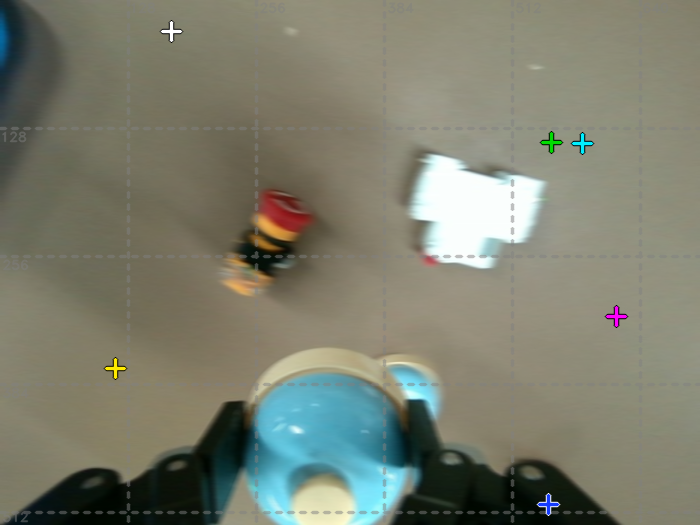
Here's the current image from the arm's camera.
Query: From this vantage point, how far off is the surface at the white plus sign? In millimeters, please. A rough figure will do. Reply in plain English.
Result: 290 millimetres or so.
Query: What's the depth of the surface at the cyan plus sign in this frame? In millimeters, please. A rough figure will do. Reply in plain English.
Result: Roughly 296 millimetres.
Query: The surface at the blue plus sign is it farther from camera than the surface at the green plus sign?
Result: no
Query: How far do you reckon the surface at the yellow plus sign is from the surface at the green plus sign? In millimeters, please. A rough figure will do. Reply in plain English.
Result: Around 402 millimetres.
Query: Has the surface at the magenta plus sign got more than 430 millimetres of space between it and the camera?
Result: no
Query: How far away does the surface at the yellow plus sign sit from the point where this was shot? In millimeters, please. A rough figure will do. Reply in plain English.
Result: Somewhere near 374 millimetres.
